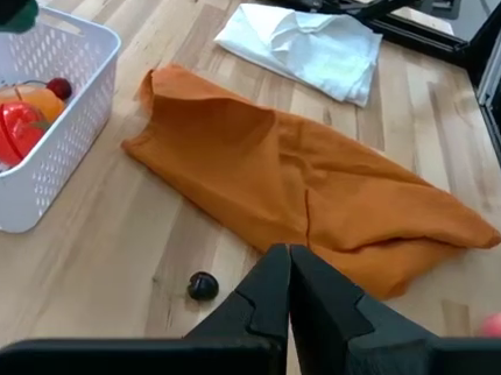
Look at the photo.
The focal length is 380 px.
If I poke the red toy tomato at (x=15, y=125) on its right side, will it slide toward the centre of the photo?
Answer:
no
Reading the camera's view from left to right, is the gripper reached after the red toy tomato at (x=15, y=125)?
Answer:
yes
